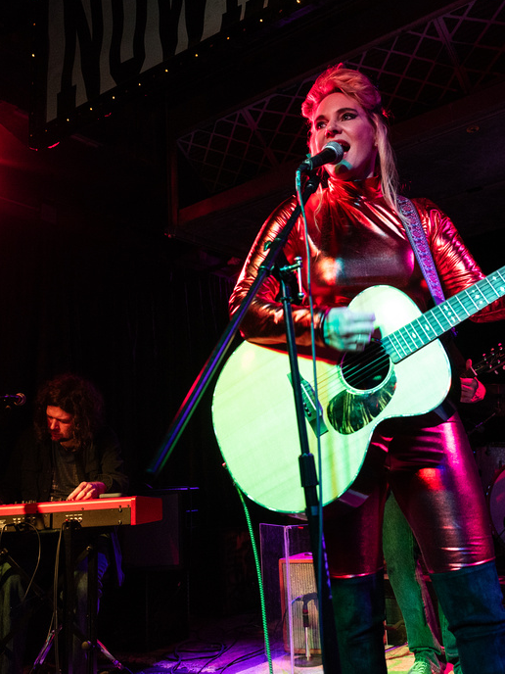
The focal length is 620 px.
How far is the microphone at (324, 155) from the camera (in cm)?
192.2
